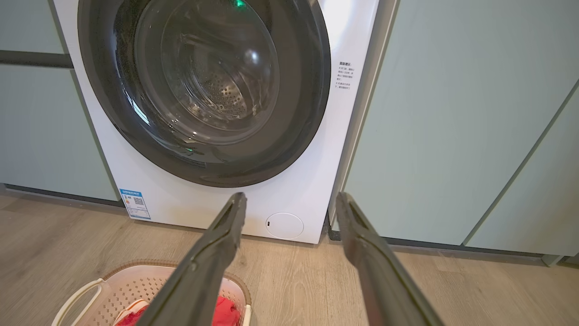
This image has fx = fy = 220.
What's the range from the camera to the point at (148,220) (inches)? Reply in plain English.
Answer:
In camera coordinates, the point at (148,220) has a depth of 27.7 in.
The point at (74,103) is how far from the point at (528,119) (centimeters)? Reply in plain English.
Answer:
As the crow flies, the point at (528,119) to the point at (74,103) is 107.5 cm.
